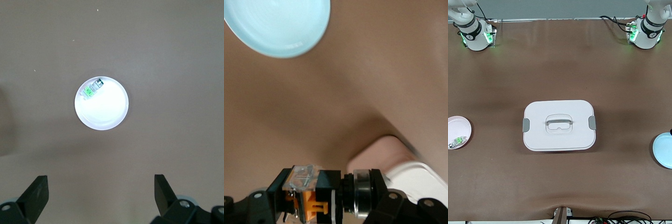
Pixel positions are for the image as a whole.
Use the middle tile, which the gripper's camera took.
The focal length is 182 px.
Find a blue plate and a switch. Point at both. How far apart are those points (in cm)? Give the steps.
Blue plate: at (273, 24), depth ≈ 33.4 cm
Switch: at (324, 193), depth ≈ 12.3 cm
Difference in the image plane ≈ 25.0 cm
Depth difference = 33.4 − 12.3 = 21.1 cm
Distance = √(difference in the image plane² + depth difference²) = √(25.0² + 21.1²) = 32.7 cm
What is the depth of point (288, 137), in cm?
48.6
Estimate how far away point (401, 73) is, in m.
0.450
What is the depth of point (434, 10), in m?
0.384
